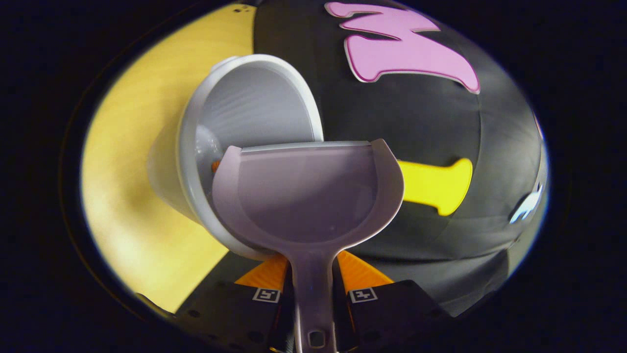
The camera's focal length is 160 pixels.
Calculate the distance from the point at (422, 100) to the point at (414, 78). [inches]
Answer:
Approximately 3.3 inches.
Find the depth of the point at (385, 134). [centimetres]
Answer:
Looks like 46.3 centimetres.
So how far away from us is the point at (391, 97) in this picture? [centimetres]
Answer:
It's about 38.2 centimetres away.
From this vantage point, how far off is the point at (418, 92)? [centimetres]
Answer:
About 33.0 centimetres.
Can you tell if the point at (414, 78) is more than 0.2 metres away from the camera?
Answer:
yes
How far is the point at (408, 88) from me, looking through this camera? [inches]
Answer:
Its depth is about 13.3 inches.
